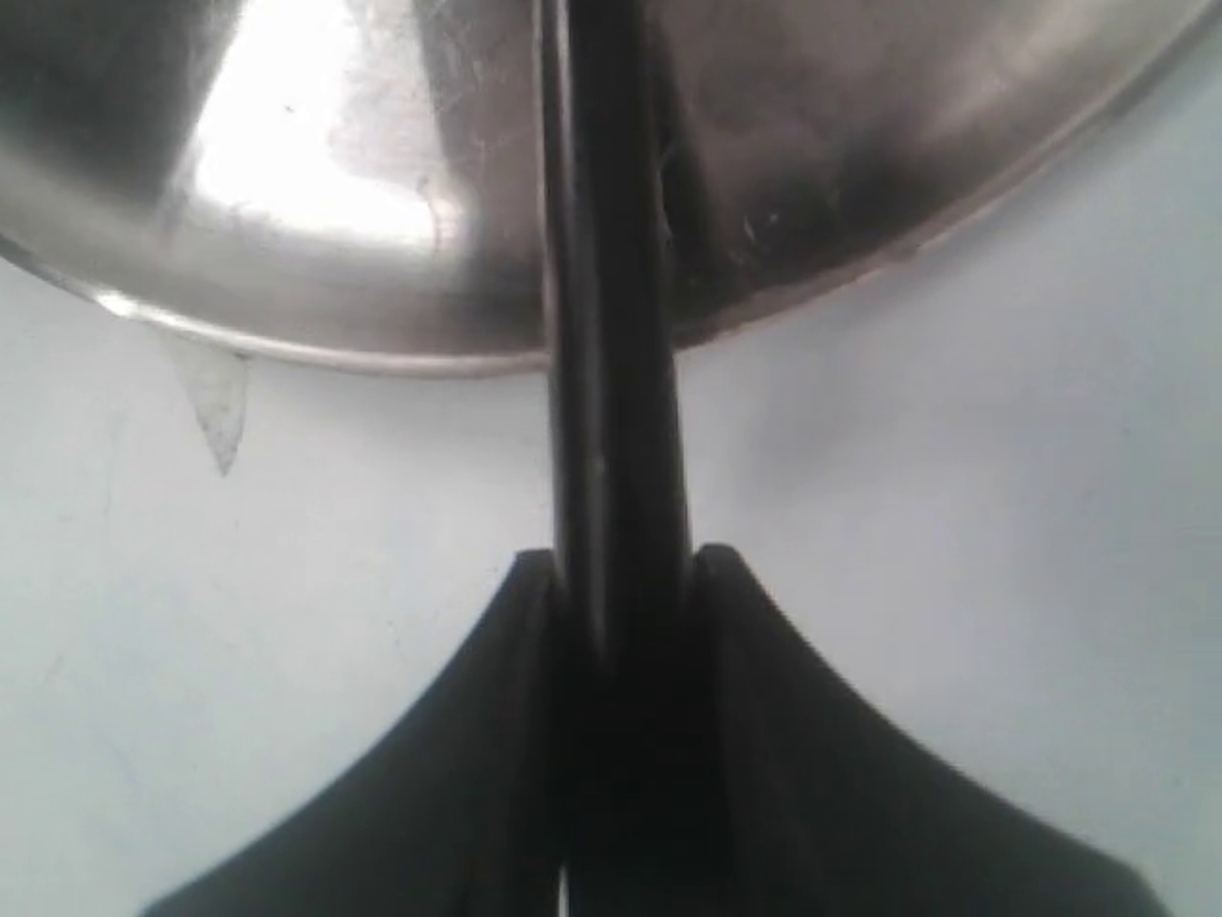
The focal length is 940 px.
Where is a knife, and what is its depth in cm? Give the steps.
Position in the image: (608, 344)
Edges: (551, 336), (667, 331)
Size in pixels = √((667 - 551)² + (336 - 331)²) = 116 px
Actual size ≈ 1.3 cm
Depth = focal length × actual size / size in pixels = 940 × 1.3 / 116 = 10.5 cm
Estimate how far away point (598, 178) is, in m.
0.102
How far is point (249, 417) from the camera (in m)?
0.158
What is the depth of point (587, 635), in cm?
9.7
